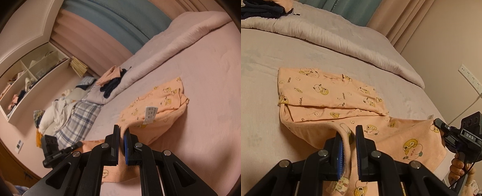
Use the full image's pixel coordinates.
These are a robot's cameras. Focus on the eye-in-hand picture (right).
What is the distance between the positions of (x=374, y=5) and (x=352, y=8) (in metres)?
0.28

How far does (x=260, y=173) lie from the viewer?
128mm

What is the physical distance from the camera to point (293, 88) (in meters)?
0.28

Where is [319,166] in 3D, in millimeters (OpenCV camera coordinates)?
(-24, 40, 64)

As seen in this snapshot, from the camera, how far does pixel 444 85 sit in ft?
3.79

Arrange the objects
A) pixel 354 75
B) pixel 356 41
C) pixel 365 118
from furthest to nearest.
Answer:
pixel 356 41, pixel 354 75, pixel 365 118

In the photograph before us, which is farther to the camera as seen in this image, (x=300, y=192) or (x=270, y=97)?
(x=270, y=97)

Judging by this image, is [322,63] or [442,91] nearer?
[322,63]

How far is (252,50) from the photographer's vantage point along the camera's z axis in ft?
0.96

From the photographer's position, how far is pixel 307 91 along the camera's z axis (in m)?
0.31

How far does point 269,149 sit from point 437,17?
1.94m

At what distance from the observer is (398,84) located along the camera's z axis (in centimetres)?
75.0

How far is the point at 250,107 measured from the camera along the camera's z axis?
0.19m

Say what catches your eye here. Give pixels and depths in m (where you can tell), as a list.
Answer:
- rolled duvet [332, 33]: 0.572 m
- socket [472, 83]

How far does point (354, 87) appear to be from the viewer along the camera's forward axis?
0.46 metres

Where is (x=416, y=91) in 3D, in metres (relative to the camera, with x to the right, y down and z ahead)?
(0.400, -0.049, 0.867)

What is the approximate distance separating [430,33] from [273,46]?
167.8cm

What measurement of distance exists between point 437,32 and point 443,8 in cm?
41.5
